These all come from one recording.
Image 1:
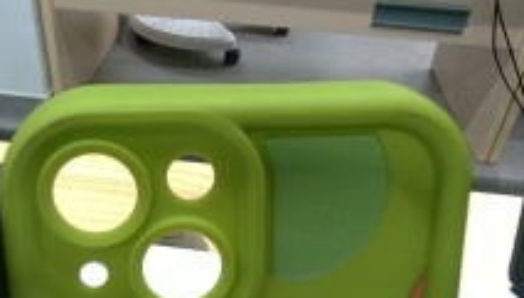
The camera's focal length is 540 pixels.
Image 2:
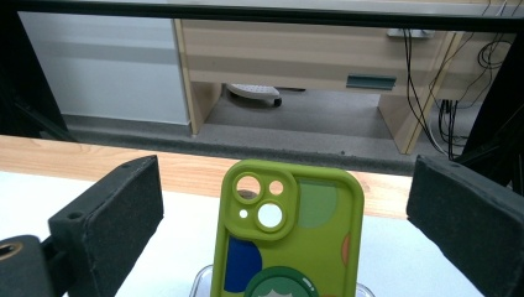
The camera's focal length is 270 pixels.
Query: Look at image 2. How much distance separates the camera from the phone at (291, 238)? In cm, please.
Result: 14.7
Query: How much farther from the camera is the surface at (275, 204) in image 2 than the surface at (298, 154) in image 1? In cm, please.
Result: 6.2
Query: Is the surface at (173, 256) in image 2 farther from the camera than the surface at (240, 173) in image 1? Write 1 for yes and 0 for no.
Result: 1
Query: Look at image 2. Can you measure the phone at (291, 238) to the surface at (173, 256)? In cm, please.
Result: 14.6
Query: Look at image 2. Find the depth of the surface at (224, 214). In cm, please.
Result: 14.8
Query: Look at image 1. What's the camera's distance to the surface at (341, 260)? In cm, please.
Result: 9.2
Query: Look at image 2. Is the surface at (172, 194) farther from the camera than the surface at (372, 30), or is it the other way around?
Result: surface at (372, 30)
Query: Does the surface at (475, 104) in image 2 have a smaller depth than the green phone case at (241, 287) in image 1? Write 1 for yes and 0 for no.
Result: 0
